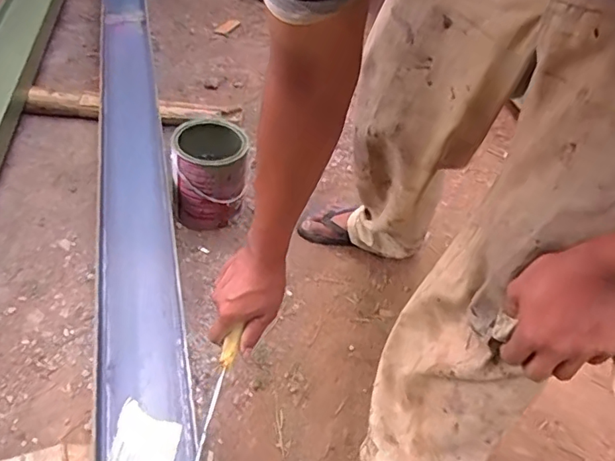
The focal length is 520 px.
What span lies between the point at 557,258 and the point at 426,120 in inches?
9.60

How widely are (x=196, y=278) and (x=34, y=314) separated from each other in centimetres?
32.4

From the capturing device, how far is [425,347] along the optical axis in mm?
749

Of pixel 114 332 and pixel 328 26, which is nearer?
pixel 328 26

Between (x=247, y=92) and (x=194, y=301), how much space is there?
90.1cm

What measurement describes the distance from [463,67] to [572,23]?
13.2cm

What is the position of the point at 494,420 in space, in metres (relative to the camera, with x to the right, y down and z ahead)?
(0.218, 0.226, 0.666)

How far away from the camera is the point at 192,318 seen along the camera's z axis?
3.304ft

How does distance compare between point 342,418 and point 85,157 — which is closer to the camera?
point 342,418

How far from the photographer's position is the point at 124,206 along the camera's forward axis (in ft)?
3.555

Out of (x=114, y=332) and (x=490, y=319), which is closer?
(x=490, y=319)

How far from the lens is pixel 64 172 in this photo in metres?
1.256

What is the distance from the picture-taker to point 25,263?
3.390 ft

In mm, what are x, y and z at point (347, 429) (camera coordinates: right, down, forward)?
(64, 335, 908)

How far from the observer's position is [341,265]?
1.177 m

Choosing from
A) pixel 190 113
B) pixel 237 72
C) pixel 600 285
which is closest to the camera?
pixel 600 285

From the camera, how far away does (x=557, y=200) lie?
538mm

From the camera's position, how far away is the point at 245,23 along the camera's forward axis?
200.3 centimetres

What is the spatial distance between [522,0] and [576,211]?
212 millimetres

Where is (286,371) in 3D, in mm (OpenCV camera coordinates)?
(-41, 256, 962)

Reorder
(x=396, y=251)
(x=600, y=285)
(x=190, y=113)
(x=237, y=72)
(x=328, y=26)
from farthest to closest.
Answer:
(x=237, y=72)
(x=190, y=113)
(x=396, y=251)
(x=600, y=285)
(x=328, y=26)

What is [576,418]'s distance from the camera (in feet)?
3.465

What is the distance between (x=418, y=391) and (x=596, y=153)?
14.88 inches
